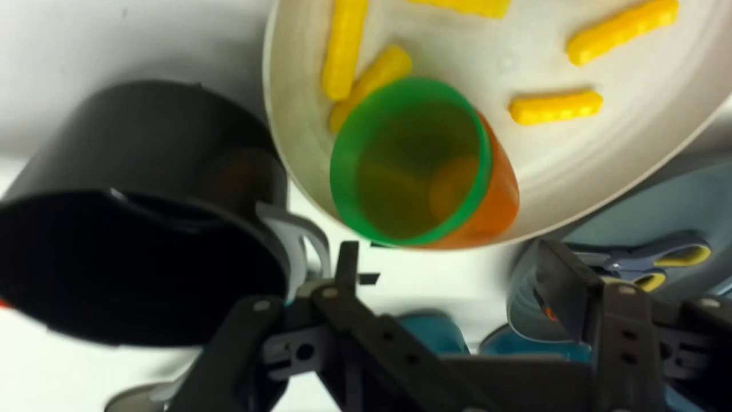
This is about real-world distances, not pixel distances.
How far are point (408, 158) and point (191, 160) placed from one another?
0.305ft

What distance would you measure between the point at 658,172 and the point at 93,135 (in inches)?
13.40

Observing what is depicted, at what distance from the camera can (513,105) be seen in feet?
0.799

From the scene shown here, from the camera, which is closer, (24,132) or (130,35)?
(130,35)

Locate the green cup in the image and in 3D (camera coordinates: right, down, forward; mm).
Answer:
[343,165], at (-11, -19, 194)

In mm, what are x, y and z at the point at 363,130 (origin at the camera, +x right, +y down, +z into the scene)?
(-1, -35, 193)

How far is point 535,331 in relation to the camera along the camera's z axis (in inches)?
17.37

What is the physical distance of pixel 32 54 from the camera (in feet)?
0.588

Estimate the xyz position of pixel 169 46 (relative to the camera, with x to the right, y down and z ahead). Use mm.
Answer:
(-88, -71, 187)

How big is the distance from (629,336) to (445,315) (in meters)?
0.349

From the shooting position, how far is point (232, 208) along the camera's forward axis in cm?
16.9

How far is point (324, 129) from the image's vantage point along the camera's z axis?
0.735 feet

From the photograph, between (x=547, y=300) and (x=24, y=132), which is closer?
(x=547, y=300)

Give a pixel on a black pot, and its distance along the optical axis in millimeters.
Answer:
(143, 138), 173 millimeters

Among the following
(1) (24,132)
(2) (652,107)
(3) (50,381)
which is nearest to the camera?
(1) (24,132)

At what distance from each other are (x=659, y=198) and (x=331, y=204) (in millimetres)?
280

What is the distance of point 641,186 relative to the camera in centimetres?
29.7

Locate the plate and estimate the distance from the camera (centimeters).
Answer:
(485,57), 21.9 centimeters

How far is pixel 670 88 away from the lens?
0.248 meters

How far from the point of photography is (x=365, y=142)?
0.631 ft
